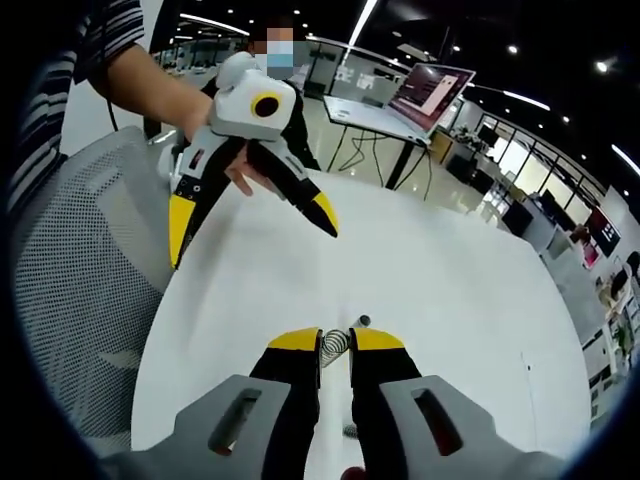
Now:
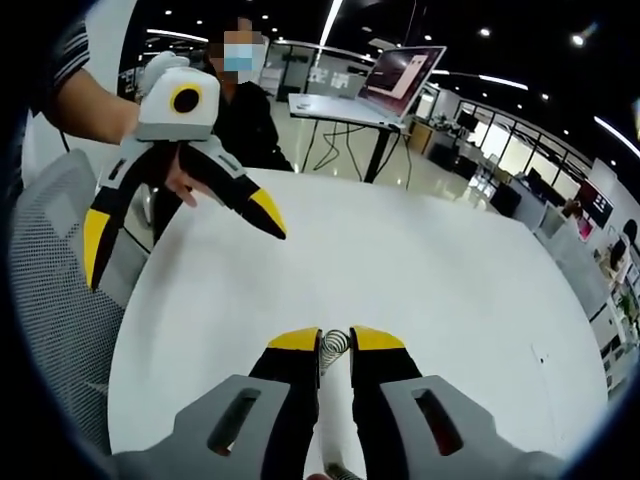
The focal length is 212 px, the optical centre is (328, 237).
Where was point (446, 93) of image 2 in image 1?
[470, 105]
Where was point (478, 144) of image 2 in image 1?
[496, 159]
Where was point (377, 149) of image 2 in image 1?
[401, 158]
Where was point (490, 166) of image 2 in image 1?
[506, 183]
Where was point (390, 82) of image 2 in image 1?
[420, 97]
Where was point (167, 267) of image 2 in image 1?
[213, 250]
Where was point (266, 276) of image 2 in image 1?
[307, 266]
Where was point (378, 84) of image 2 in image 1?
[409, 97]
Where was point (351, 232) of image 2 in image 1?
[378, 235]
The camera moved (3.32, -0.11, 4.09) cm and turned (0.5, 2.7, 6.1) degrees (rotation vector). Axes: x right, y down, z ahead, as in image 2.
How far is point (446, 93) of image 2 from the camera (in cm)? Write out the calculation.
Match in image 1: (470, 105)
Lens distortion: too large to triangulate
Estimated depth: about 396.4 cm
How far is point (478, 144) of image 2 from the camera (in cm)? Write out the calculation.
Match in image 1: (496, 159)
Lens distortion: too large to triangulate
Estimated depth: about 400.5 cm
